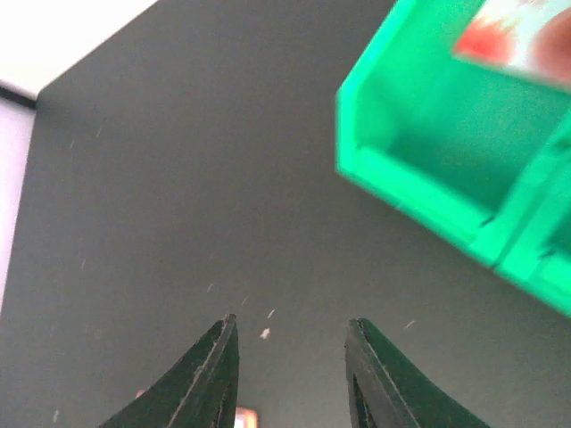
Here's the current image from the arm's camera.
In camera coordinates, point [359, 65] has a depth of 20.8 centimetres.
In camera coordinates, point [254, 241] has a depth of 32.7 centimetres.
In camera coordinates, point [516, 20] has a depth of 23.1 centimetres.
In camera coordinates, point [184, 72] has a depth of 44.7 centimetres.
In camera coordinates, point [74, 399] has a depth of 44.5 centimetres.
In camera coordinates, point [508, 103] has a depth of 22.8 centimetres.
